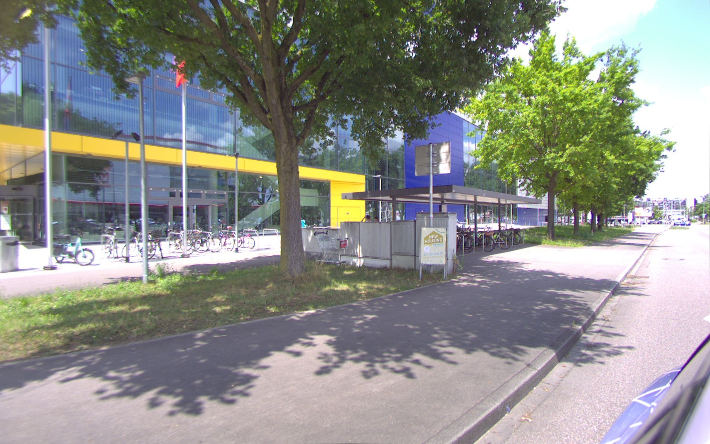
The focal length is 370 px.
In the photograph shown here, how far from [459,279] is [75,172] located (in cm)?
3271

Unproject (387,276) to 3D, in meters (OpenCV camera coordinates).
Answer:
(0.94, 1.42, 9.23)

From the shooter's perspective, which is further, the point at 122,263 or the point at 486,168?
the point at 486,168

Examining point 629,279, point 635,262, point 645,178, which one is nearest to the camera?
point 629,279

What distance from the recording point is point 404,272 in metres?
9.92

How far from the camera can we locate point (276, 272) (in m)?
7.64

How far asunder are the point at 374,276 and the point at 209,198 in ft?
58.0

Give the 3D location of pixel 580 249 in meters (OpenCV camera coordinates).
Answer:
(11.78, 1.56, 18.76)

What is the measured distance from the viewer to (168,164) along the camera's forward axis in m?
21.7

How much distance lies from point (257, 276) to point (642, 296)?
27.7 ft

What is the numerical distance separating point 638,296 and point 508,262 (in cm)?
466

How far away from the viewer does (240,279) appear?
7.99 meters

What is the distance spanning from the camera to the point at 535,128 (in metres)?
22.1

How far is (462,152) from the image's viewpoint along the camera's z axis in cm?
5307

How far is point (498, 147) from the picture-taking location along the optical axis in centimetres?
2460

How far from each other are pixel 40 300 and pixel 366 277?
21.6ft

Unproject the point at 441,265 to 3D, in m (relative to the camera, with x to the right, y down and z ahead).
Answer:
(2.45, 1.25, 9.87)

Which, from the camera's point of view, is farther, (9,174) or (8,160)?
(9,174)

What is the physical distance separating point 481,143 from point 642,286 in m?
20.3

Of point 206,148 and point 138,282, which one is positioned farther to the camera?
point 206,148

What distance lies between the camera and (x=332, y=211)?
3283cm

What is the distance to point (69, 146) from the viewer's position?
677 inches

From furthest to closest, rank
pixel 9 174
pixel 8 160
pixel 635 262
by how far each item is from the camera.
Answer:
pixel 9 174 → pixel 8 160 → pixel 635 262
